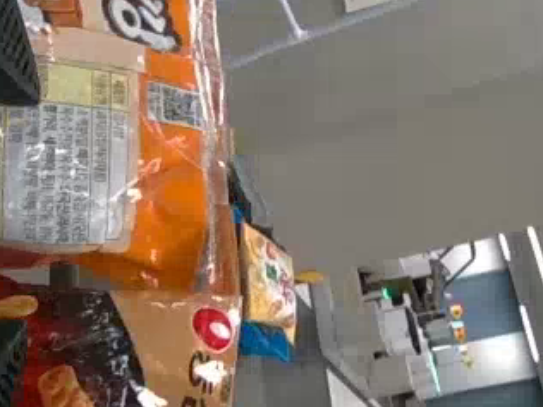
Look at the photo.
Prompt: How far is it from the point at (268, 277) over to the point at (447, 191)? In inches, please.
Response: Around 25.8 in

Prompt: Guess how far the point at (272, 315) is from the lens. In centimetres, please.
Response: Around 125.5 cm

